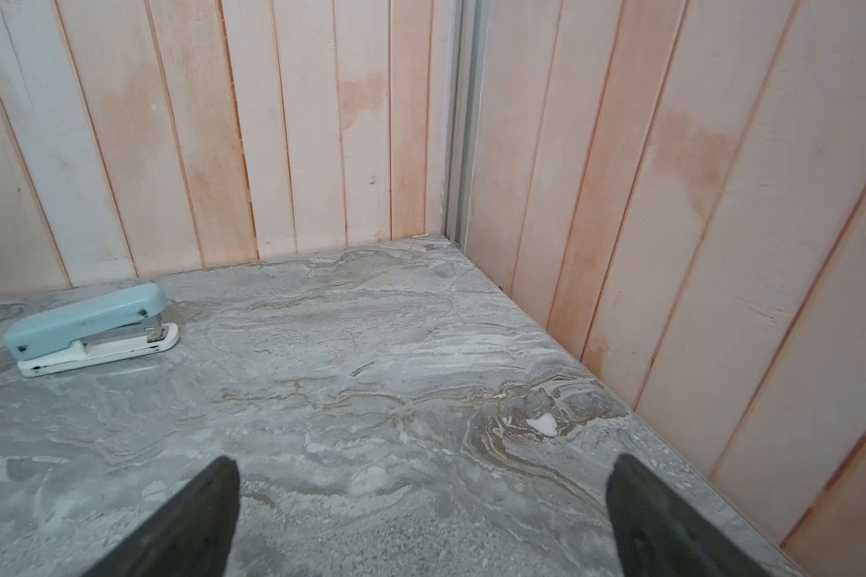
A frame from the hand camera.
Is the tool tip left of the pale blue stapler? no
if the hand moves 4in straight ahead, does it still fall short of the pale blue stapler yes
